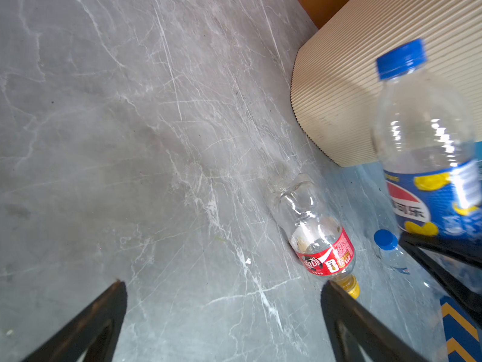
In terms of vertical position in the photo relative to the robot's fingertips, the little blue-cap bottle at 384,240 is further up.
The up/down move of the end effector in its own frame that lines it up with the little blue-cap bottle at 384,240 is 16 centimeters down.
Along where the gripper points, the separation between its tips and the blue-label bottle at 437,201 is 8 centimeters.
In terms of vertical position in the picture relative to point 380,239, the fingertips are further down.
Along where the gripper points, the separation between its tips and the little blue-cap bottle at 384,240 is 20 centimeters.
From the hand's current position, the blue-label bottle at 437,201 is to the right.
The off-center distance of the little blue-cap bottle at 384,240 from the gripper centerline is 28 centimeters right.
